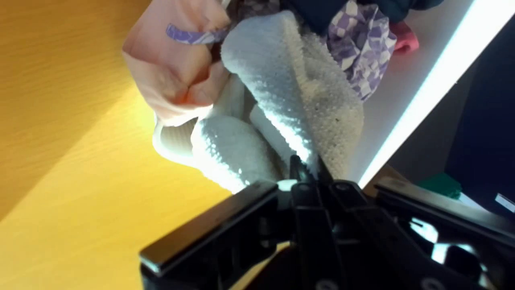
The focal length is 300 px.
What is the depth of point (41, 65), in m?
0.335
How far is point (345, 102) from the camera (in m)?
0.168
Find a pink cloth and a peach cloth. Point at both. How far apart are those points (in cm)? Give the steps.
Pink cloth: pixel (406, 44), depth ≈ 38.7 cm
Peach cloth: pixel (181, 81), depth ≈ 22.8 cm
Gap across the image ≈ 26.7 cm
Depth gap = 38.7 - 22.8 = 15.9 cm
Total distance = √(gap across the image² + depth gap²) = √(26.7² + 15.9²) = 31.1 cm
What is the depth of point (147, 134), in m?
0.425
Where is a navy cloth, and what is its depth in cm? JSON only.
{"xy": [394, 12], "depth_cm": 34.7}
